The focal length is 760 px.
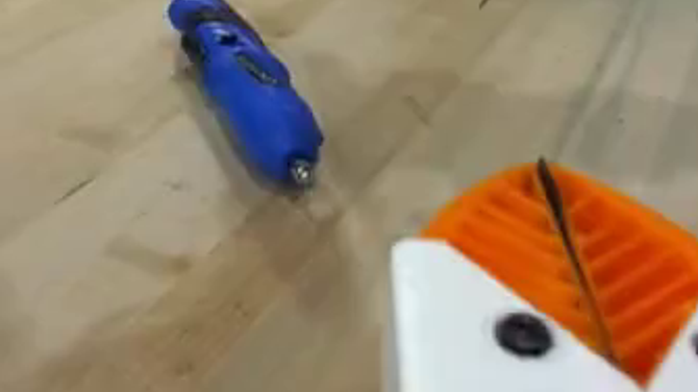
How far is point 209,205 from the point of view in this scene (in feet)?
1.431

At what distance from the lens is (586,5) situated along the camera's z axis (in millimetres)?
687

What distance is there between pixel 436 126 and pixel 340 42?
125 mm

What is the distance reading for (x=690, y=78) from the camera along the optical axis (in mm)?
598

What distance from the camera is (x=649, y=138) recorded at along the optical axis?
528 mm

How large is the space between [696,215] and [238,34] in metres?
0.317

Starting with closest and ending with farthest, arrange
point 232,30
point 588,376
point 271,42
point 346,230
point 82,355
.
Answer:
point 588,376, point 82,355, point 346,230, point 232,30, point 271,42

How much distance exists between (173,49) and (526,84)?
26.7cm

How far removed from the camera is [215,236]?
418mm

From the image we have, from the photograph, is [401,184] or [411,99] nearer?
[401,184]

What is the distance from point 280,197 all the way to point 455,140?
131 mm

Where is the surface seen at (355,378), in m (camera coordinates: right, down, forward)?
(0.003, 0.084, 0.357)

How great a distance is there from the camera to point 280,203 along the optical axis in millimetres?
443

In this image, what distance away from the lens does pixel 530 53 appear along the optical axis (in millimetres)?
608

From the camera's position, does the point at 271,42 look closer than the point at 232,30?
No

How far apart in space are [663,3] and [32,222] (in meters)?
0.587

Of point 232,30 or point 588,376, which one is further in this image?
point 232,30

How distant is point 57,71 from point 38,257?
0.181 meters

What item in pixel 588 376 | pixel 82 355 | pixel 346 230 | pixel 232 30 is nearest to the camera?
pixel 588 376

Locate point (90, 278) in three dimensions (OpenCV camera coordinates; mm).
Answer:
(-130, 41, 388)

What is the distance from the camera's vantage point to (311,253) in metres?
0.416

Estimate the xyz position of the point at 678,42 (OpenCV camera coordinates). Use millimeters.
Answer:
(284, -132, 645)

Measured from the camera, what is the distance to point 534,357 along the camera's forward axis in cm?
10.9
